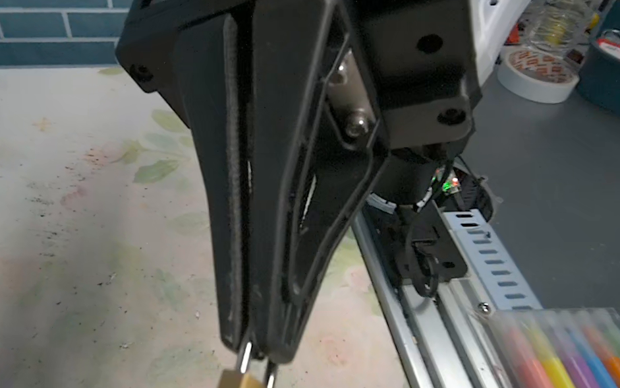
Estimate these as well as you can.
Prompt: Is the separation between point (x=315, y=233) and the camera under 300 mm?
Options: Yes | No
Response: Yes

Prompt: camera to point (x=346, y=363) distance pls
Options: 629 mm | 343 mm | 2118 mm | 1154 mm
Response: 343 mm

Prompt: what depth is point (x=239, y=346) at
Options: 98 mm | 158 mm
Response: 98 mm

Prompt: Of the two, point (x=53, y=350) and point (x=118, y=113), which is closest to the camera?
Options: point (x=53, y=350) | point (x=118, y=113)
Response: point (x=53, y=350)

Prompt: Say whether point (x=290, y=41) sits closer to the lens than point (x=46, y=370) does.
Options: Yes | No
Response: Yes

